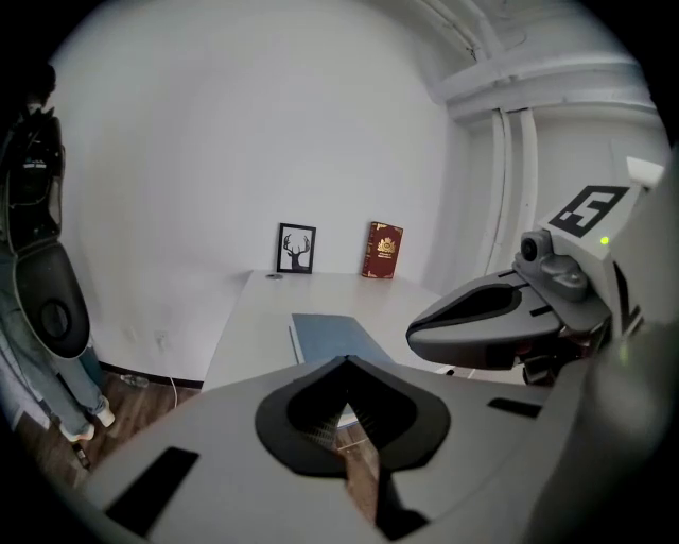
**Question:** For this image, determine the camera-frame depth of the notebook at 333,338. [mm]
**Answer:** 290

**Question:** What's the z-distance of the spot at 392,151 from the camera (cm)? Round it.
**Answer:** 67

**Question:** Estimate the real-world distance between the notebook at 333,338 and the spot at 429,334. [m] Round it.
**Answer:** 0.22

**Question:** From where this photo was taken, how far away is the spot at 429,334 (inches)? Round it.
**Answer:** 4

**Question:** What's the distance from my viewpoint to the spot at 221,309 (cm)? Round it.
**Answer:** 60

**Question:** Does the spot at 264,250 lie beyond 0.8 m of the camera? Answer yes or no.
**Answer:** no

